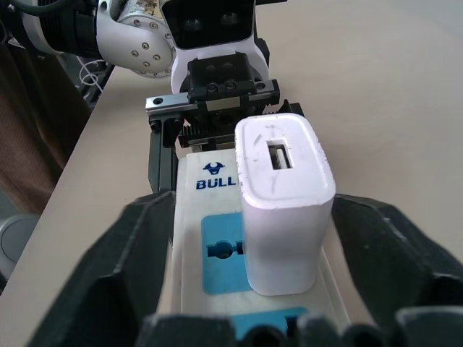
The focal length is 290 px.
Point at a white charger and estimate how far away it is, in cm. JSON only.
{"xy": [283, 194], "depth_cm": 7.6}
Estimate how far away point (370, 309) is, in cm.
7.7
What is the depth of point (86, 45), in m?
0.24
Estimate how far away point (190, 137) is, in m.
0.18
